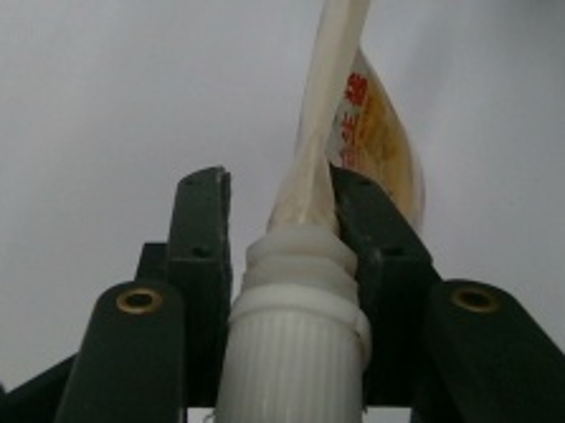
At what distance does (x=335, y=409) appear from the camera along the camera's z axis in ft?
0.238

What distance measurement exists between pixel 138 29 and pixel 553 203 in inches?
7.70

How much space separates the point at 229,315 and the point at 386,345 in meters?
0.024

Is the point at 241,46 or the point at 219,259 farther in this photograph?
the point at 241,46

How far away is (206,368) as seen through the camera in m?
0.082

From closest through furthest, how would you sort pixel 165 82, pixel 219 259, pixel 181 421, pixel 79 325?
pixel 181 421
pixel 219 259
pixel 79 325
pixel 165 82

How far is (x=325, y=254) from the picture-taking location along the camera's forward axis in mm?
89

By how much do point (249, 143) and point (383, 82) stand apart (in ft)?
0.215

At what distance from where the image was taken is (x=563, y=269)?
0.226m

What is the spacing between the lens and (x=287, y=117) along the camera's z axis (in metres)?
0.241

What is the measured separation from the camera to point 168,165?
0.763 ft

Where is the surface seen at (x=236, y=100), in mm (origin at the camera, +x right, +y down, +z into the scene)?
(-21, -50, 243)

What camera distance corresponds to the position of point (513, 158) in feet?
0.782

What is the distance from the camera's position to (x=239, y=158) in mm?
235

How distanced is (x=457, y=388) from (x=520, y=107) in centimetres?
20.7

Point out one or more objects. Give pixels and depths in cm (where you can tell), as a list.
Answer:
- white screw cap [292, 373]: 7.3 cm
- pouch [355, 107]

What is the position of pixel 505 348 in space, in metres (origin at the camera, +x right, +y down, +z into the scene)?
(0.026, 0.016, 0.068)

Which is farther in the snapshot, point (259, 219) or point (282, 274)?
point (259, 219)
